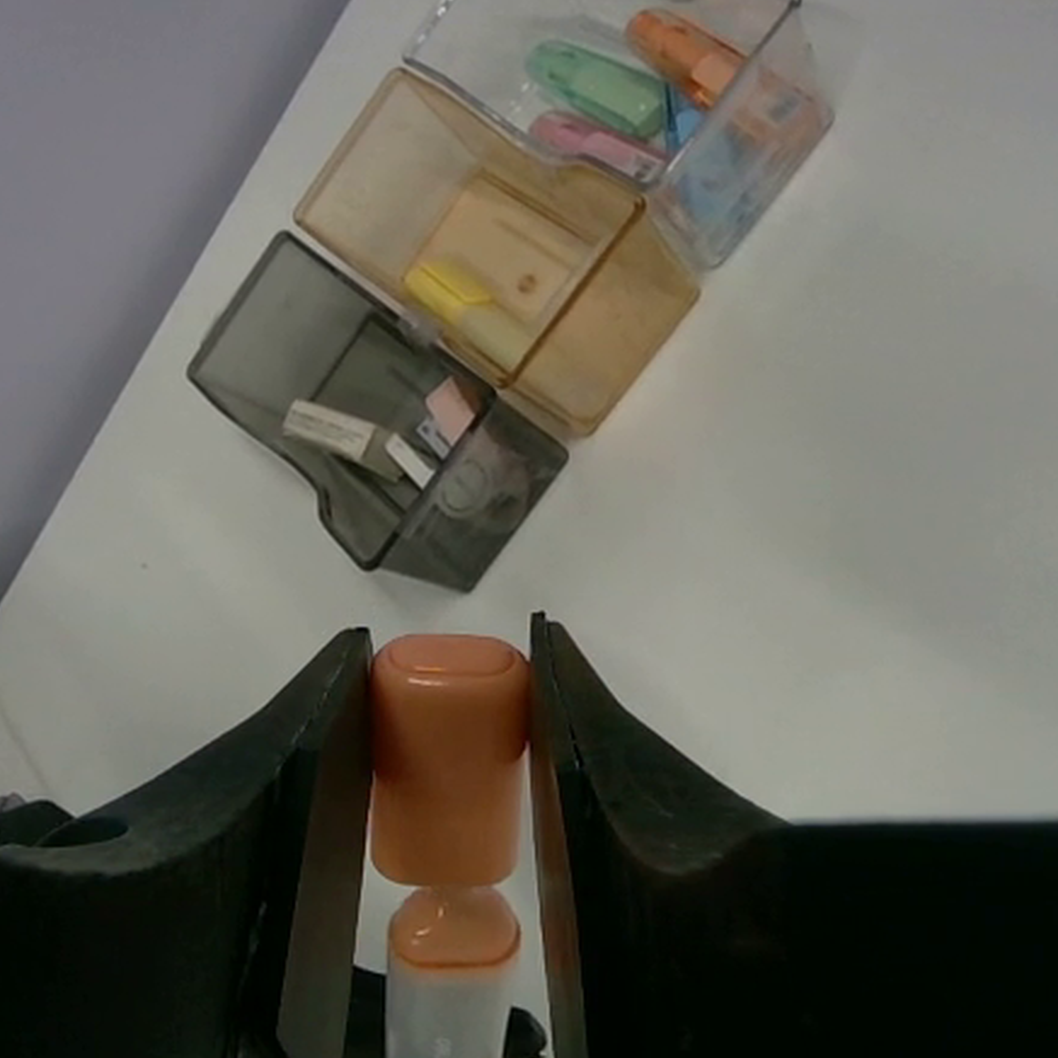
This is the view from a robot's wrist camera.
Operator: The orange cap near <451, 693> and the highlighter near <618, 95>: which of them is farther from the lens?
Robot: The highlighter.
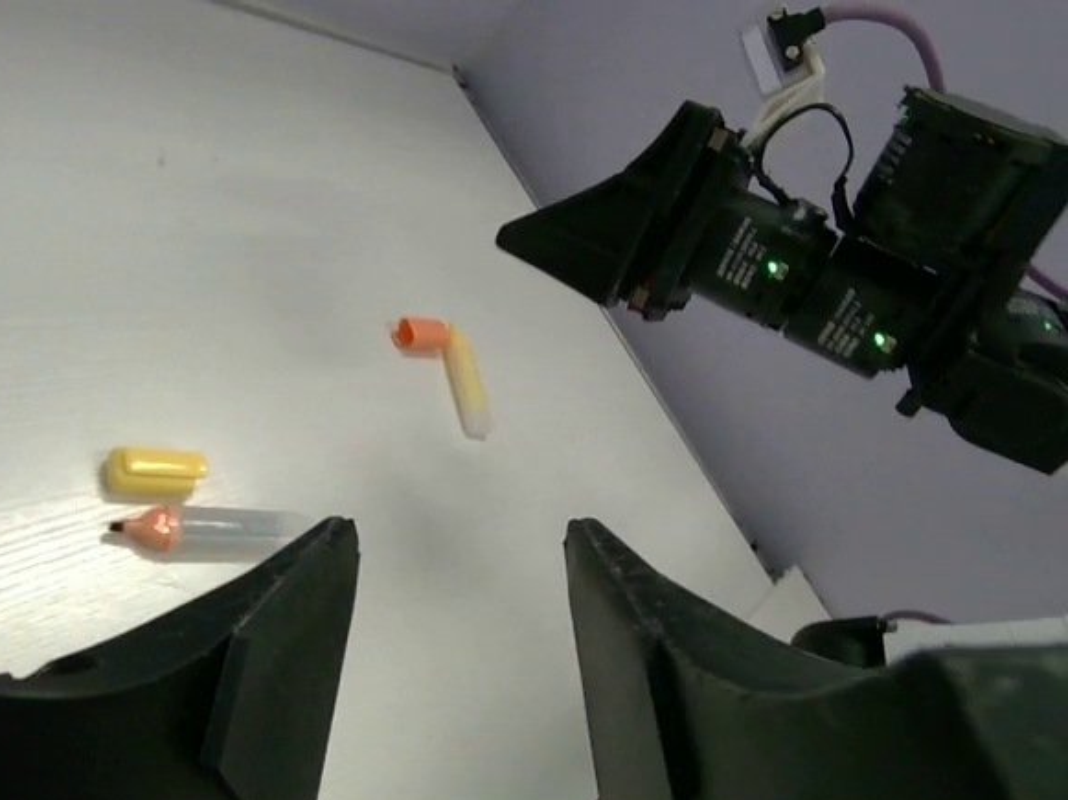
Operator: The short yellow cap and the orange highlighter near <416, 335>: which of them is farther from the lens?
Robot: The orange highlighter.
